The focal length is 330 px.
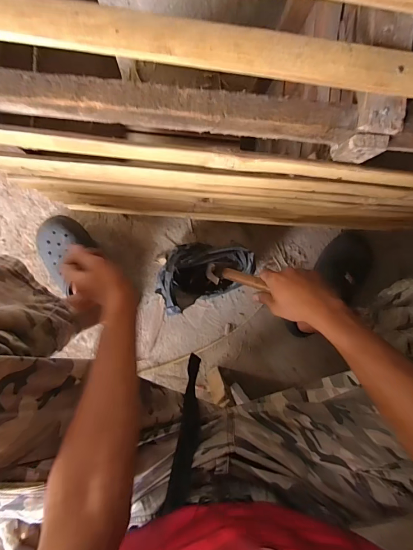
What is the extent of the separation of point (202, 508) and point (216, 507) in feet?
0.051

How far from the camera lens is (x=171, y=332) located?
0.818 meters

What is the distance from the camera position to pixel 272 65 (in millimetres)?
225

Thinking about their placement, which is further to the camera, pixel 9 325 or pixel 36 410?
pixel 9 325

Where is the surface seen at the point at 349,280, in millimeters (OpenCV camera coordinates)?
(322, 13, 754)

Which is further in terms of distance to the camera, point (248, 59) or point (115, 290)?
point (115, 290)

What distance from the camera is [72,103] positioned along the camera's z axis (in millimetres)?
236

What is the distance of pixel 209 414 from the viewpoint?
0.489 meters

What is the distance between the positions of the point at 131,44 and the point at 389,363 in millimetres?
408

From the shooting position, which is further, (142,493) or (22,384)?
(142,493)

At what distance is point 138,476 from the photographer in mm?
423

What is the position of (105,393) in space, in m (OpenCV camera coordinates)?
(-0.115, 0.135, 0.381)

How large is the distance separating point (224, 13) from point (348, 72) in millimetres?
722

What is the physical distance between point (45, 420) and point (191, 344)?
475mm

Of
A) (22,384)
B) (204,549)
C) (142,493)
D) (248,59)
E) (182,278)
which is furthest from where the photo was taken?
(182,278)

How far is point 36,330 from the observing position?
45.5 centimetres

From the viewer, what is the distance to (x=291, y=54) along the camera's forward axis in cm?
22.4

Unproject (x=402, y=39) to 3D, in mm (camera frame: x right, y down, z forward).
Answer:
(138, -167, 237)

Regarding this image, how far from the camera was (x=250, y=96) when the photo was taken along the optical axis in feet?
0.804

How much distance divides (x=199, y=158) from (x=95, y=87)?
0.300 feet

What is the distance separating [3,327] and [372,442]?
19.02 inches

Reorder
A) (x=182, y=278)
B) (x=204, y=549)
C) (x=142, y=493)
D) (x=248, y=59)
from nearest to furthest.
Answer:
(x=248, y=59)
(x=204, y=549)
(x=142, y=493)
(x=182, y=278)

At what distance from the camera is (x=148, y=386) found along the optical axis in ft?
1.594
